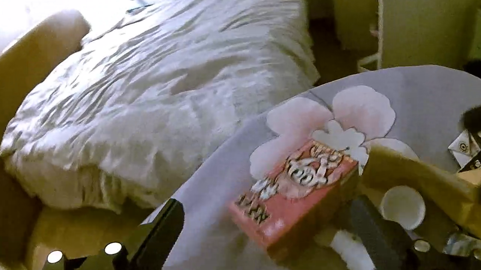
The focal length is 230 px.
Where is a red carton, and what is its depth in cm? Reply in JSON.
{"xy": [299, 196], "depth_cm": 14.3}
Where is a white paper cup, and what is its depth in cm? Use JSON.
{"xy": [403, 205], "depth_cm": 14.3}
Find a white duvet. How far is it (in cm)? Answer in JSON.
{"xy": [129, 115], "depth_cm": 43.0}
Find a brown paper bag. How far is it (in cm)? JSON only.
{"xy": [455, 193], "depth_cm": 10.9}
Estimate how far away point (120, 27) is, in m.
1.541
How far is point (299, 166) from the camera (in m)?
0.160
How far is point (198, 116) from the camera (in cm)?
40.7
